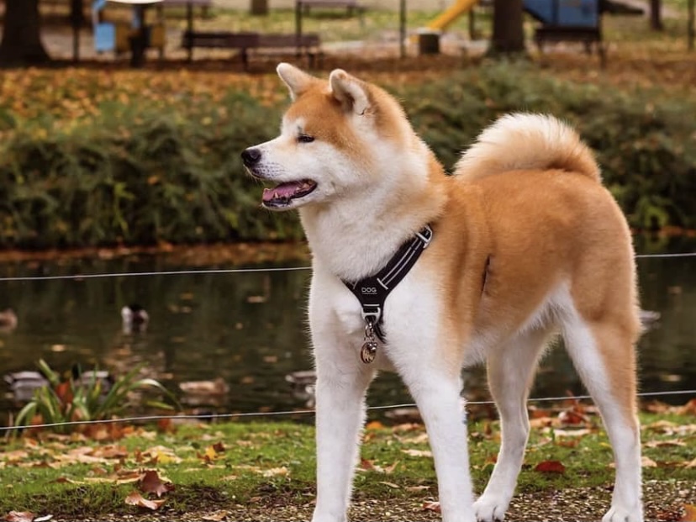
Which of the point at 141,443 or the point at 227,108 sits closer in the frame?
the point at 141,443

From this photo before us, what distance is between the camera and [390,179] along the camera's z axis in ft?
24.1

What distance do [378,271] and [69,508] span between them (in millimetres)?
2287

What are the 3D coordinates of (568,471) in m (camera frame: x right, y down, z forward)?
(1.03, 0.98, 10.21)

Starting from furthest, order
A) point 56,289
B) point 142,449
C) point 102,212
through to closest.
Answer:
1. point 102,212
2. point 56,289
3. point 142,449

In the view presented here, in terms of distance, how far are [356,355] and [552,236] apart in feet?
3.37

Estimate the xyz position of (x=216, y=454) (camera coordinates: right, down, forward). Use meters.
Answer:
(-0.68, 1.00, 11.40)

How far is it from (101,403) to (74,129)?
1302 cm

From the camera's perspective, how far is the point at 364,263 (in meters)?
7.39

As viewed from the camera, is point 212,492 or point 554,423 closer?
point 212,492

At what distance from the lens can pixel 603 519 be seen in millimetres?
8525

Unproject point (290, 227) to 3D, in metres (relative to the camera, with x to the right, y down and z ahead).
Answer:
(-0.70, -0.41, 26.56)

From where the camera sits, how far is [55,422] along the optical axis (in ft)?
44.2

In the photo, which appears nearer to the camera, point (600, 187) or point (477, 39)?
point (600, 187)

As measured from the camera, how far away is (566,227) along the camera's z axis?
8259 millimetres

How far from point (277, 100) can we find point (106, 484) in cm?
2266

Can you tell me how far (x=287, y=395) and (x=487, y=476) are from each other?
5.85 metres

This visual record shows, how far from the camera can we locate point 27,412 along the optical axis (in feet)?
43.8

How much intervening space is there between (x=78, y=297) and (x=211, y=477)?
1156 centimetres

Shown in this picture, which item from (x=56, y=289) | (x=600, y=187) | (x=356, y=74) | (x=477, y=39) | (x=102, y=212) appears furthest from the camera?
(x=477, y=39)

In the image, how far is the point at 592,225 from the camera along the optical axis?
8.38m

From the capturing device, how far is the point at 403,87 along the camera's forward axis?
31.6 metres

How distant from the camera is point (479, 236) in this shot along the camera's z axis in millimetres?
7824
